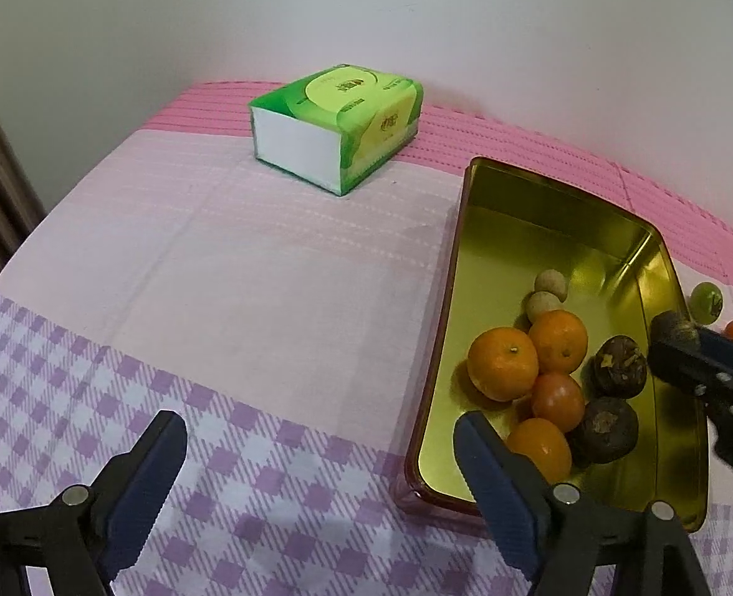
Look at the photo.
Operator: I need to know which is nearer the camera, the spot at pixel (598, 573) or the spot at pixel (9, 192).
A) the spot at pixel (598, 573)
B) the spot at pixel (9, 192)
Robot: A) the spot at pixel (598, 573)
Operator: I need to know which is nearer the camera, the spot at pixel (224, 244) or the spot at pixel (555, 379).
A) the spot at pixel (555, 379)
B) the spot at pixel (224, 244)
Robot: A) the spot at pixel (555, 379)
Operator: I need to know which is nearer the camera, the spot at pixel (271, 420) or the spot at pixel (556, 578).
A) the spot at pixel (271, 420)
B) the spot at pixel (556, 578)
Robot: B) the spot at pixel (556, 578)
